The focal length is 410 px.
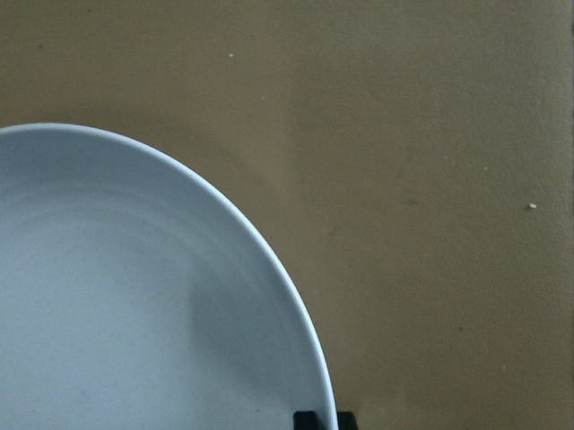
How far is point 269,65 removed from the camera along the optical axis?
17.1 centimetres

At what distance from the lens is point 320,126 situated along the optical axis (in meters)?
0.167

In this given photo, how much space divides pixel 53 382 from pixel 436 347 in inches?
6.19

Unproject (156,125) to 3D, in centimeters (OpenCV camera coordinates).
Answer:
(-5.7, -3.8, 17.9)

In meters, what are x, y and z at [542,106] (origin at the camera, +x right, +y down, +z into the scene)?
(0.094, -0.040, 0.154)

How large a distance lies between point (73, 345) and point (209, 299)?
6.2 centimetres

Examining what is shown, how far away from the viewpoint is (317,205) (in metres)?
0.167

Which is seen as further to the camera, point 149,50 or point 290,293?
point 149,50

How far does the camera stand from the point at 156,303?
171 millimetres

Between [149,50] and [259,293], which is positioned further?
[149,50]

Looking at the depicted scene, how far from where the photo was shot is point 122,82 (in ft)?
0.597

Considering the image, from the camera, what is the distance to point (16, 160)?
160mm

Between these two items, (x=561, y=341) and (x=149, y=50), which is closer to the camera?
(x=561, y=341)

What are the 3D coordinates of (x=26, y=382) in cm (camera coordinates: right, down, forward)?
(-11.0, 7.1, 17.4)

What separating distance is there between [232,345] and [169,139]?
3.54 inches

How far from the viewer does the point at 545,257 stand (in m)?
0.154

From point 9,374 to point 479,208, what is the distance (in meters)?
0.204

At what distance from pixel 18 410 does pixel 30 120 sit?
12.8 cm

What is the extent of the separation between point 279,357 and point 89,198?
0.098m

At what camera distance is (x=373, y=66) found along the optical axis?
6.46 inches

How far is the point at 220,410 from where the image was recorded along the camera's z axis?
0.165m
